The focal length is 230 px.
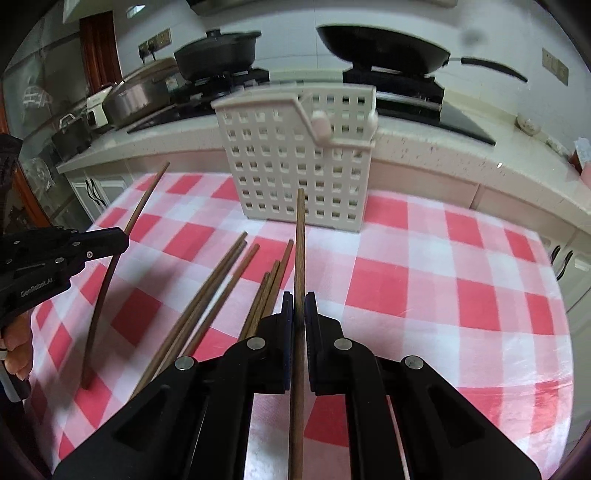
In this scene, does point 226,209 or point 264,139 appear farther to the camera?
point 226,209

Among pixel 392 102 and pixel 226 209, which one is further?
pixel 392 102

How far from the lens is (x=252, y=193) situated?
24.7cm

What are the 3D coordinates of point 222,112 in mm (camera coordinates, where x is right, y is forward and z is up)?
(-70, 180, 123)

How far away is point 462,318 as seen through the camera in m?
0.164

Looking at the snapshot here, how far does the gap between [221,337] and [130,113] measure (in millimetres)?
851

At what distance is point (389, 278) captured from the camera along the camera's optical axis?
205mm

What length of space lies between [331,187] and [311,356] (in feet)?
0.554

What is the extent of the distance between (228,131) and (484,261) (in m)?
0.317

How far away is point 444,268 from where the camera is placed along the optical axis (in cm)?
20.4

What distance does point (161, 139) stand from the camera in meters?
0.327

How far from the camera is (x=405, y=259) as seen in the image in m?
0.219

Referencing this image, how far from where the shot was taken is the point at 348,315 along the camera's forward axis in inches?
7.21

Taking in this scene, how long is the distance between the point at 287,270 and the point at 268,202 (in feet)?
0.265

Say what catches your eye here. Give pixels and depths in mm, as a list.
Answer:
- checked cloth (424, 287): 193 mm
- rack (299, 154): 197 mm

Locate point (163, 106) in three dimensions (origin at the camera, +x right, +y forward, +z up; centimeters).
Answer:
(-50.7, 64.0, 52.1)

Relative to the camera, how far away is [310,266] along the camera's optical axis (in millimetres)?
223

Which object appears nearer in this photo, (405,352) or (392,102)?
(405,352)
